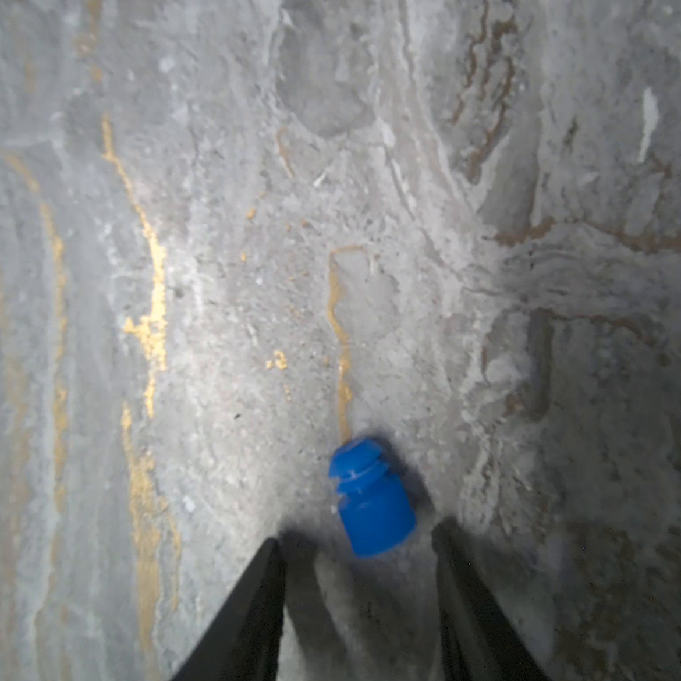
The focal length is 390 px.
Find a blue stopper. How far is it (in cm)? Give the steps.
Location: (375, 510)
Edge pixels: (339, 508), (400, 483)
Apparent size = sqrt((400 - 339)**2 + (508 - 483)**2) = 66 px
True size ~ 1.5 cm
Distance = focal length * true size / apparent size = 390 * 1.5 / 66 = 8.9 cm
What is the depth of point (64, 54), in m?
0.088
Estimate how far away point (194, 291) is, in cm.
9.2
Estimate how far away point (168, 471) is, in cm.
9.6
